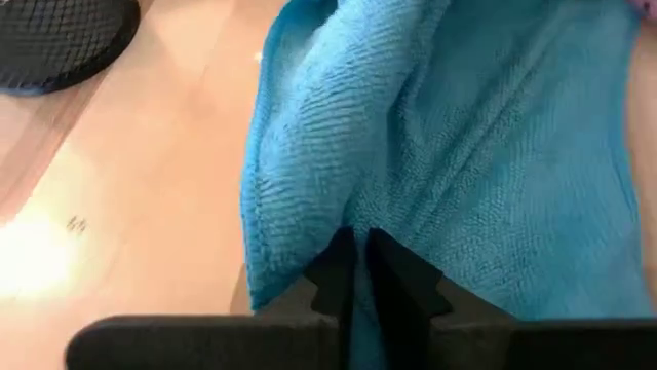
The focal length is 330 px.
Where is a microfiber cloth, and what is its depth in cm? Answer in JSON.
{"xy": [436, 133], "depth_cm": 12.2}
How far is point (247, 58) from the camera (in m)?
0.137
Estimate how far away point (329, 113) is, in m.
0.104
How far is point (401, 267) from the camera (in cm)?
7.8
